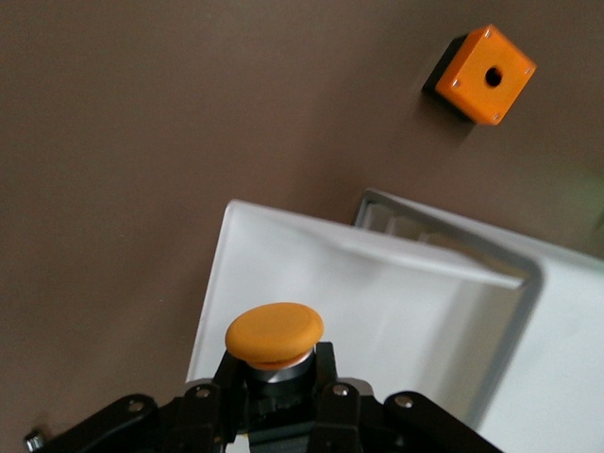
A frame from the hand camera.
Give me the range from the camera to point (323, 428). (in mm) No need to be exact. Leave out the unit.
91
Could you estimate how far point (355, 222) is from the camera? (in mm) No need to be exact. Leave out the unit.
471
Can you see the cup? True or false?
False
what depth is the button at
(in mm) No need to be exact. Leave out the unit.
138
